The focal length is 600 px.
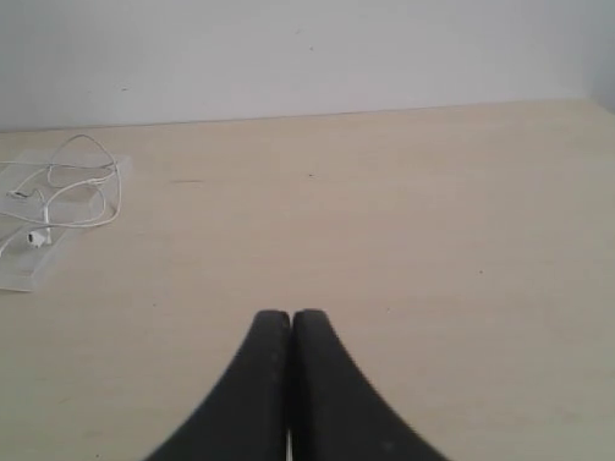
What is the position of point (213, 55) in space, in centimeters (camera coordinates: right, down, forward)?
(-10.1, -18.8, 63.6)

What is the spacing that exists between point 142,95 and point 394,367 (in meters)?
0.435

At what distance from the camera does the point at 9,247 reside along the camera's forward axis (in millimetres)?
474

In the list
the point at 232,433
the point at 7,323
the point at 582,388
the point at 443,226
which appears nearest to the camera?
the point at 232,433

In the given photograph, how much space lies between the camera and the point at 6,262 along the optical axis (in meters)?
0.458

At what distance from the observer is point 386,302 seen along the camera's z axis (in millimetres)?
421

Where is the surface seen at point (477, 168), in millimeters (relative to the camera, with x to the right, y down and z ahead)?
(162, -60, 579)

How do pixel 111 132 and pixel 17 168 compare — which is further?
pixel 111 132

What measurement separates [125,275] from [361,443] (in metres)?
0.397

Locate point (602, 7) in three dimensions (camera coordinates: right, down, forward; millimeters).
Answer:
(318, -241, 652)

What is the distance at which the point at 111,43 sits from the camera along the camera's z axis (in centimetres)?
61.7

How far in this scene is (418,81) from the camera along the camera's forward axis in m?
0.682

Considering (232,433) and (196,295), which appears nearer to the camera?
(232,433)

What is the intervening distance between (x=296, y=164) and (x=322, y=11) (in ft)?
0.554

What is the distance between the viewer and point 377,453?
7.3 centimetres

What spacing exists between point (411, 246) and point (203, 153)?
9.80 inches

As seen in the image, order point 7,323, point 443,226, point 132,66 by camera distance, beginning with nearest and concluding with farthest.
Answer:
1. point 7,323
2. point 443,226
3. point 132,66

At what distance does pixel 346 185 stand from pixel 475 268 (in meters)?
0.151

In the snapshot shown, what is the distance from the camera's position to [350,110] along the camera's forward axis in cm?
69.5

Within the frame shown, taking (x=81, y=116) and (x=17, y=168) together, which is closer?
(x=17, y=168)

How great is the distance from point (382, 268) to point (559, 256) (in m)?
0.134

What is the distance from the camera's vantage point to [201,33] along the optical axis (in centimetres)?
62.0

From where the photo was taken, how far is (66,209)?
1.706 ft
